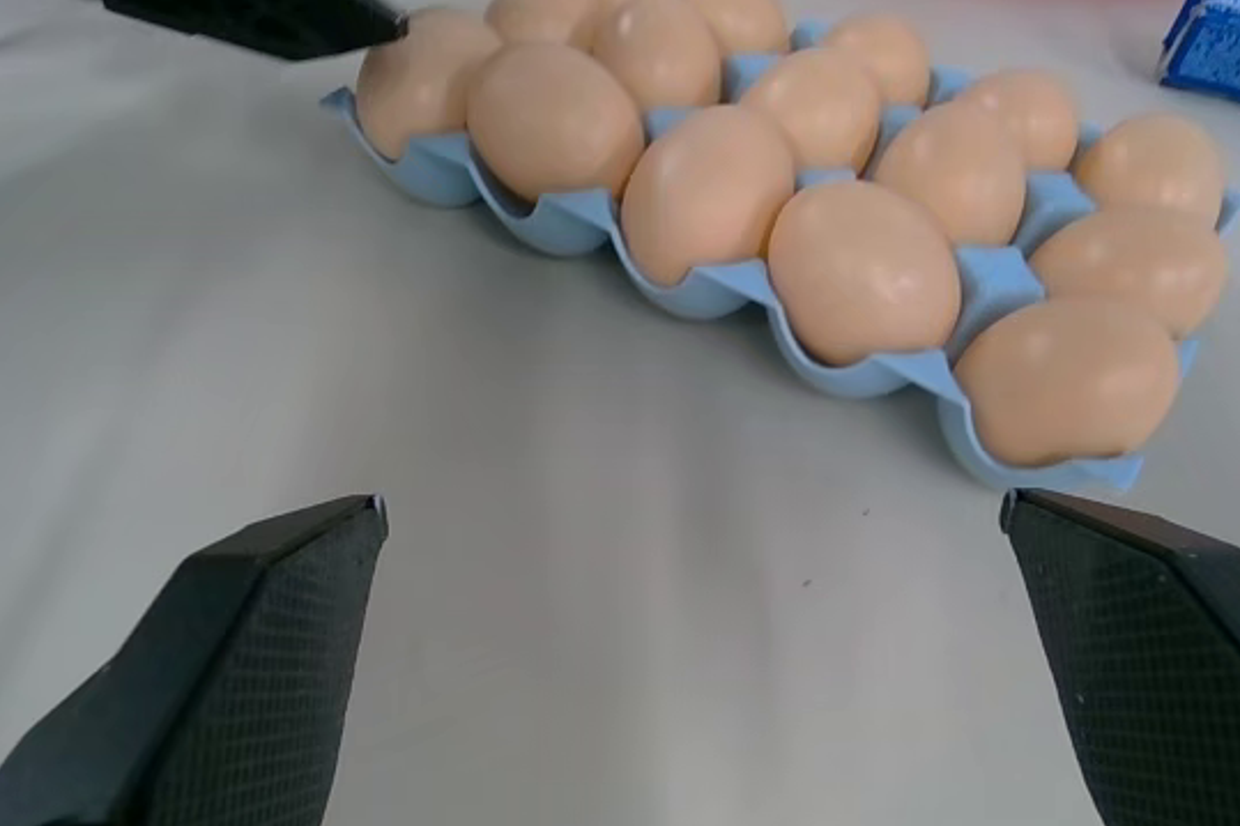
How wide does the hand have to open to take the egg located at (x=863, y=272) in centimetres? -> Probably around 4.4cm.
